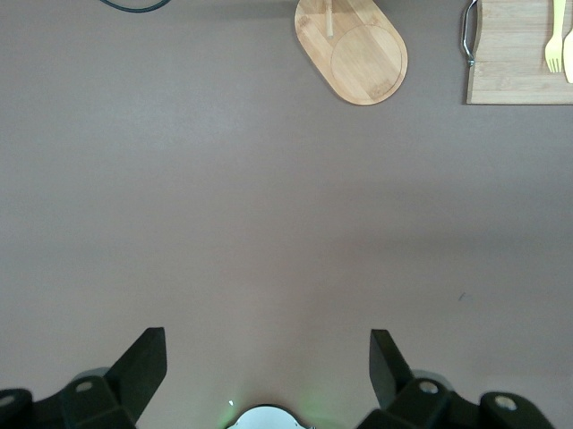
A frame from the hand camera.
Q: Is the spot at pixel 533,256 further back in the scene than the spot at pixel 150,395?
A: Yep.
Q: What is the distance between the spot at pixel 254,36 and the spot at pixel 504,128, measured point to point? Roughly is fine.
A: Measured point to point, the spot at pixel 254,36 and the spot at pixel 504,128 are 0.46 m apart.
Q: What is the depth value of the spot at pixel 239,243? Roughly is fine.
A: From the lens, the spot at pixel 239,243 is about 0.66 m away.
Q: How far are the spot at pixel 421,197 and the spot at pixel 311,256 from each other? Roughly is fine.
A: Straight-line distance, the spot at pixel 421,197 to the spot at pixel 311,256: 0.23 m.
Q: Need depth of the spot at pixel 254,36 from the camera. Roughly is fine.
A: The depth of the spot at pixel 254,36 is 0.59 m.
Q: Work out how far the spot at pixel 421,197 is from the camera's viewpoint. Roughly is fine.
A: Measured from the camera, the spot at pixel 421,197 is 0.64 m away.
